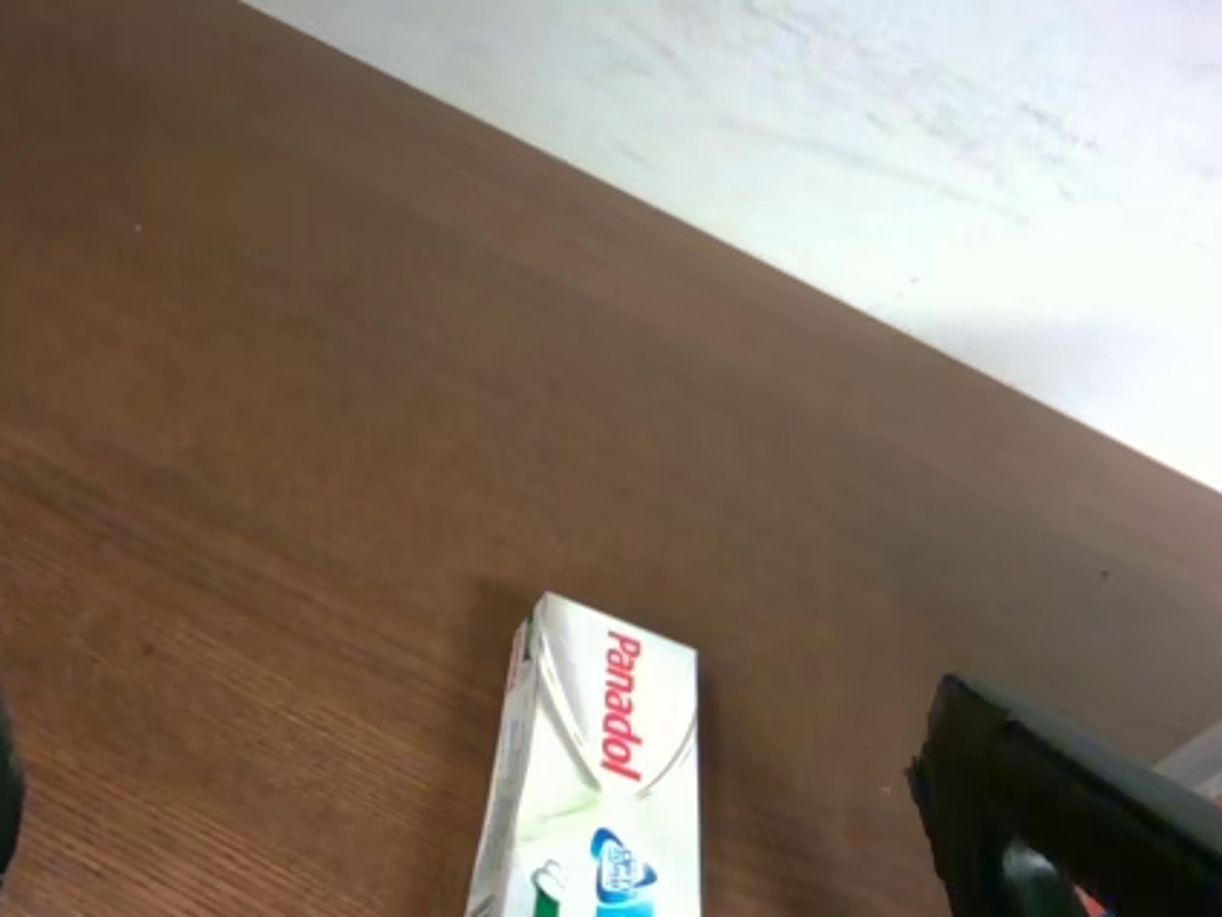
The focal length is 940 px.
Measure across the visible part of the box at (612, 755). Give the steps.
True size ≈ 5.4 cm
Endpoints: (497, 755), (696, 755)
Apparent size = 696 - 497 = 199 px
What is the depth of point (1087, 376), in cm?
57.8
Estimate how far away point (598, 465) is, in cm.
38.3
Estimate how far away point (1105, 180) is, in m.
0.518
